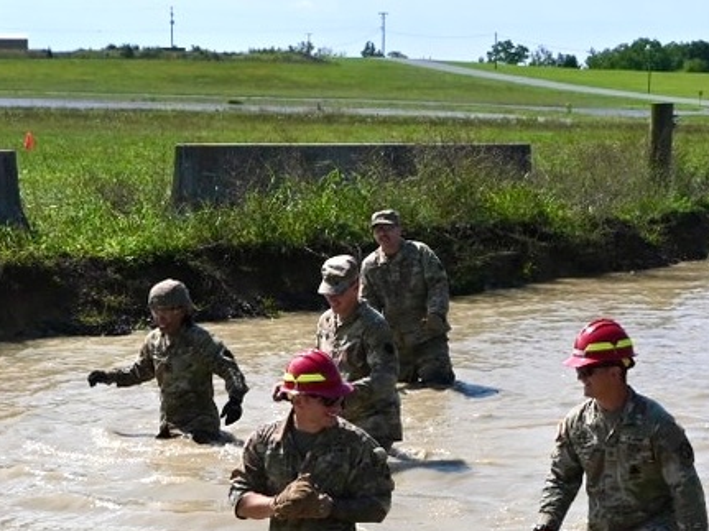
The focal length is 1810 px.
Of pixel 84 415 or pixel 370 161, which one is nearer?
pixel 84 415

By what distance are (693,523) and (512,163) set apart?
48.1 feet

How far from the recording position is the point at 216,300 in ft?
57.9

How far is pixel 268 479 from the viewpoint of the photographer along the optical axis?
28.2 feet

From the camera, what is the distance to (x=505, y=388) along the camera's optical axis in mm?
14254

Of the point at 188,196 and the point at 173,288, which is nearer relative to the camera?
the point at 173,288

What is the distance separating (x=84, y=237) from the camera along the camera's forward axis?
17.5 meters

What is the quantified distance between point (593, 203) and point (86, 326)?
8.68 m

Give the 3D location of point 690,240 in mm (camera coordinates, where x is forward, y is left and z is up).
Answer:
(24308, -4518, 333)

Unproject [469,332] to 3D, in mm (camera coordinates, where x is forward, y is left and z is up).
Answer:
(17139, -1092, -639)

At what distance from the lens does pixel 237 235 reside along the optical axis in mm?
18139

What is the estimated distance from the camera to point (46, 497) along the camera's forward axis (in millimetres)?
10403

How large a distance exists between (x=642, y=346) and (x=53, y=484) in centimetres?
722

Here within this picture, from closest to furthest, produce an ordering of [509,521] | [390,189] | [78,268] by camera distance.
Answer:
1. [509,521]
2. [78,268]
3. [390,189]

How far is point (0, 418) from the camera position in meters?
12.7

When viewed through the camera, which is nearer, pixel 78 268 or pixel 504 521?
pixel 504 521

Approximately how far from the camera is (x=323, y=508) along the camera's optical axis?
326 inches

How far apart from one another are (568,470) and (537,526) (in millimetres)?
311

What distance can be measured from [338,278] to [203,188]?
26.4ft

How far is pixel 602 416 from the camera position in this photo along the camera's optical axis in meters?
8.38

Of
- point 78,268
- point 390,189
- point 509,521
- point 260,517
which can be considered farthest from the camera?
point 390,189

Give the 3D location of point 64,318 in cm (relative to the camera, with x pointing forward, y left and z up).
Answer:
(1648, 264, -48)

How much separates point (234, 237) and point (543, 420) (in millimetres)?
5808
